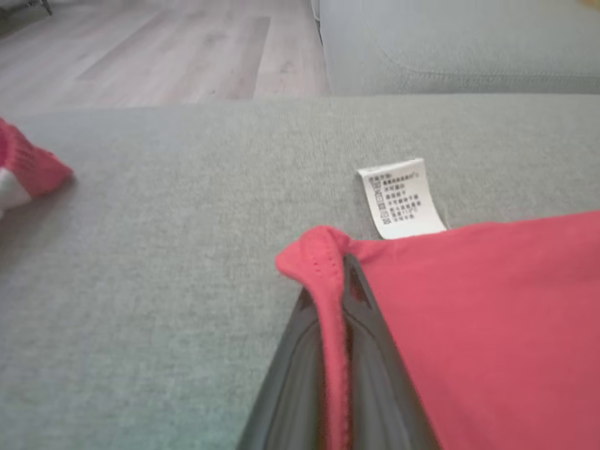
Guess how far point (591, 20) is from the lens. The depth of point (591, 20) is 18.3 in.
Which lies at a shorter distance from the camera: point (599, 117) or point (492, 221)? Of the two, point (599, 117) and point (492, 221), the one nearest the camera is point (492, 221).
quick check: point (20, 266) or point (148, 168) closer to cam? Of point (148, 168) and point (20, 266), the one nearer the lens is point (20, 266).
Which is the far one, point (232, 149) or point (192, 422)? Depth comparison of point (232, 149) and point (192, 422): the farther is point (232, 149).
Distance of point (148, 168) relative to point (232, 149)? The Euclidean distance from point (232, 149) to point (148, 168) measures 1.7 in.
